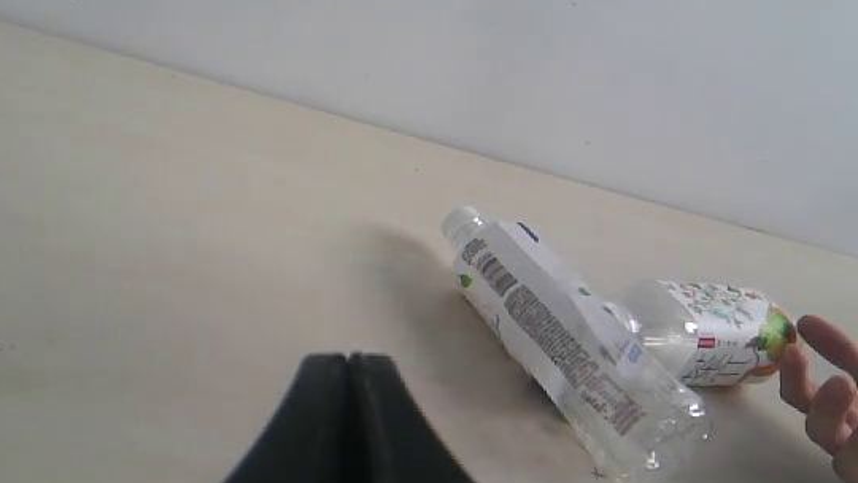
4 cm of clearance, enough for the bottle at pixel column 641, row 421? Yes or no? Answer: No.
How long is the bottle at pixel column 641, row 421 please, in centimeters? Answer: 22 cm.
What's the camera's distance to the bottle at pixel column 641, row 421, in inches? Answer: 16 in.
